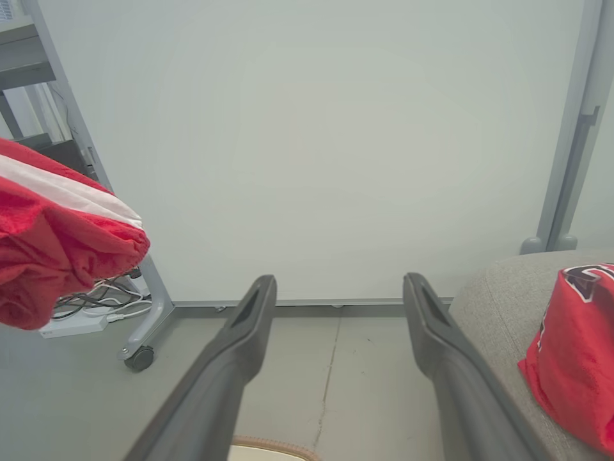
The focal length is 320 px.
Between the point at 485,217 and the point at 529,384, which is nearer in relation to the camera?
the point at 529,384

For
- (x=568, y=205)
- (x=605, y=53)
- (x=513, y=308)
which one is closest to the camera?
(x=513, y=308)

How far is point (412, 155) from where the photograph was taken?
0.64 meters

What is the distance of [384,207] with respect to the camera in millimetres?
692

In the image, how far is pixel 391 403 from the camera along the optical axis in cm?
61.1

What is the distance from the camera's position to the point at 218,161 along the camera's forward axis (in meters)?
0.71

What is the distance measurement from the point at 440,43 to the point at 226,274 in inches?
27.52

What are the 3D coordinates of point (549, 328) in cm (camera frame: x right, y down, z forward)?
(19.3, 7.7, 22.5)

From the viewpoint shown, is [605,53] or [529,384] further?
[605,53]

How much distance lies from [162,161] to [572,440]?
806 millimetres

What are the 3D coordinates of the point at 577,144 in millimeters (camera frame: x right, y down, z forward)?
(527, -171, 570)

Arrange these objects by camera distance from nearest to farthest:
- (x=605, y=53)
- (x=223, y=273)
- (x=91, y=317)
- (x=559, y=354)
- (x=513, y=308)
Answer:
1. (x=559, y=354)
2. (x=513, y=308)
3. (x=605, y=53)
4. (x=223, y=273)
5. (x=91, y=317)

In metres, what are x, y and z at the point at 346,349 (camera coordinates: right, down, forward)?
(0.100, 0.299, 0.763)

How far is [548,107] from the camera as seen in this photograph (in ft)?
1.82

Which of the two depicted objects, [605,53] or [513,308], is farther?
[605,53]

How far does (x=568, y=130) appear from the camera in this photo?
1.850 ft

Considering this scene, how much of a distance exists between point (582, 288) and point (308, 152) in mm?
543

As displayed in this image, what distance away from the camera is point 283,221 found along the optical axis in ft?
2.46

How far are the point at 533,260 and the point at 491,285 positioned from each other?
7.5cm

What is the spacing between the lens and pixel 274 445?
422mm

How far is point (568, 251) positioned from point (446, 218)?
11.11 inches

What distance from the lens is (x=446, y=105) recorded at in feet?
1.92

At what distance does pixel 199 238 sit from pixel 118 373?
40.8 cm
